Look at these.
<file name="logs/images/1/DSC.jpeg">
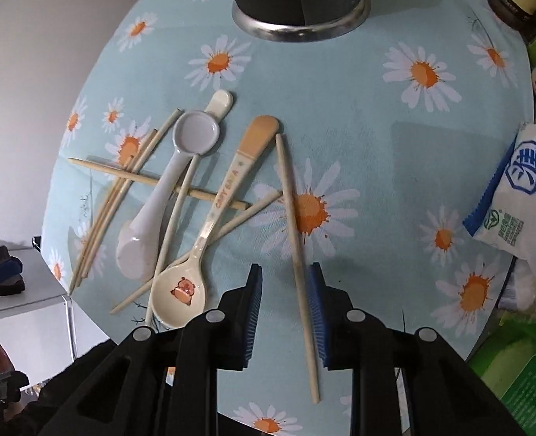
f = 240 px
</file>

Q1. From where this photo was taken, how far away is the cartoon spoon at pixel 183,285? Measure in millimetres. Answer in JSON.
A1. {"result_mm": 161}

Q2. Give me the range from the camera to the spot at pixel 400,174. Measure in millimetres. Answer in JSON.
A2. {"result_mm": 129}

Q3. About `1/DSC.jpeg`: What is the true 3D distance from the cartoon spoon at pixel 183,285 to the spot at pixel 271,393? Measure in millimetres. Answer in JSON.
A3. {"result_mm": 107}

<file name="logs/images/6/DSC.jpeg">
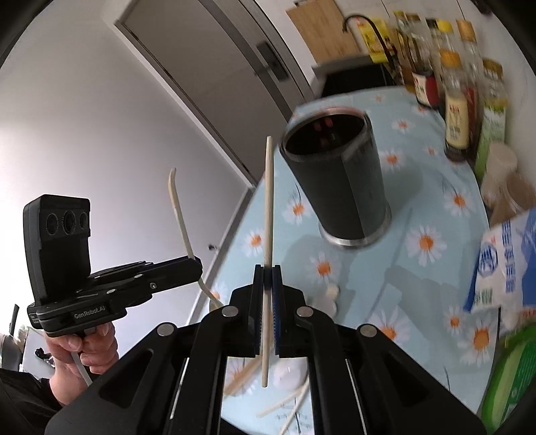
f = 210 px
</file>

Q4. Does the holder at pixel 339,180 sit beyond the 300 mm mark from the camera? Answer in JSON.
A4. {"result": false}

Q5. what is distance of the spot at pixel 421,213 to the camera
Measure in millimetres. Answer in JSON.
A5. {"result_mm": 241}

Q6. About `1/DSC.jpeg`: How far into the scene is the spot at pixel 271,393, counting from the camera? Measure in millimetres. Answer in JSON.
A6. {"result_mm": 149}

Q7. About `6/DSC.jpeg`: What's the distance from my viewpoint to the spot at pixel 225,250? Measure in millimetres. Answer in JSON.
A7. {"result_mm": 1786}

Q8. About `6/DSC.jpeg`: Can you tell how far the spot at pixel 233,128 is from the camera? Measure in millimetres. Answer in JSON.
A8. {"result_mm": 1491}

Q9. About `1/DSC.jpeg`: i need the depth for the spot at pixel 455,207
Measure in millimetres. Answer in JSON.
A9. {"result_mm": 120}

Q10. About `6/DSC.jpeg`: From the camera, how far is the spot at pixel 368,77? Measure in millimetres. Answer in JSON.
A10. {"result_mm": 735}

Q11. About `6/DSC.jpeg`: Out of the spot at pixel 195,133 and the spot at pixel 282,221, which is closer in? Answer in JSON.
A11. {"result": "spot at pixel 282,221"}

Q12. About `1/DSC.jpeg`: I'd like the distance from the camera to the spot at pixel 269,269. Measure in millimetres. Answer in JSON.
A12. {"result_mm": 148}

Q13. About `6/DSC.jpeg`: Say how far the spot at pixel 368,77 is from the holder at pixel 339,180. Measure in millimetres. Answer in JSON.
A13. {"result_mm": 976}

